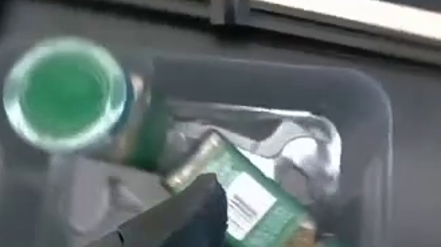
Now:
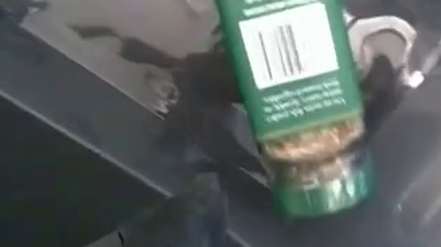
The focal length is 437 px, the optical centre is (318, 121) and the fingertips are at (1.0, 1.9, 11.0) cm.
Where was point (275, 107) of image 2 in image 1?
[257, 244]
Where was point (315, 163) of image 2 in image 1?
out of view
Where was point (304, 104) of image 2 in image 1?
[271, 231]
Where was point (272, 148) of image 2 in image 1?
out of view
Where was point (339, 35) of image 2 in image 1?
[264, 181]
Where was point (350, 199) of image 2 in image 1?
out of view
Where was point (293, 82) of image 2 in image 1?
[257, 224]
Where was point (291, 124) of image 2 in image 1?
out of view
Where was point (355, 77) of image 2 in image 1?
[289, 197]
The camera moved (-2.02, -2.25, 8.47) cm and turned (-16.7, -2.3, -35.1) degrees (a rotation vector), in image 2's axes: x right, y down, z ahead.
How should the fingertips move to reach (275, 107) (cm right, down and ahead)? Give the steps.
Same point in image 1: (257, 244)
Lens distortion: small
Without the rotation = (257, 244) rotated by (16.7, 2.3, 35.1) degrees = (255, 71)
Shift in y = 71 − 107 = -36 px
Pixels from centre = 71 − 121 = -50 px
Depth = (focal length × move down − pixels from centre × move ahead) / shift = (437 × (-2.25) − (-50) × 8.47) / (-36) = (-983.25 − (-423.5)) / (-36) = -559.75 / (-36) = 15.5 cm
Right of the camera = (x − centre x) × depth / focal length = (275 − 318) × 15.5 / 437 = -1.5 cm
Down from the camera = (y − centre y) × depth / focal length = (107 − 121) × 15.5 / 437 = -0.5 cm
From the fingertips = (right, down, depth) − fingertips = (-1.5, -0.5, 15.5) − (1.0, 1.9, 11.0) = (-2.5, -2.4, 4.5) cm
Would the fingertips close on that exact spot? no
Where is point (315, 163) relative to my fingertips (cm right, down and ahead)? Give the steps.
Same point in image 1: out of view, so can't triangulate
Depth by eye ≈ 16.1 cm
Right of the camera = (x − centre x) × depth / focal length = (315 − 318) × 16.1 / 437 = -0.1 cm
Down from the camera = (y − centre y) × depth / focal length = (163 − 121) × 16.1 / 437 = 1.5 cm
From the fingertips = (right, down, depth) − fingertips = (-0.1, 1.5, 16.1) − (1.0, 1.9, 11.0) = (-1.1, -0.4, 5.1) cm
Would the fingertips close on that exact spot? no
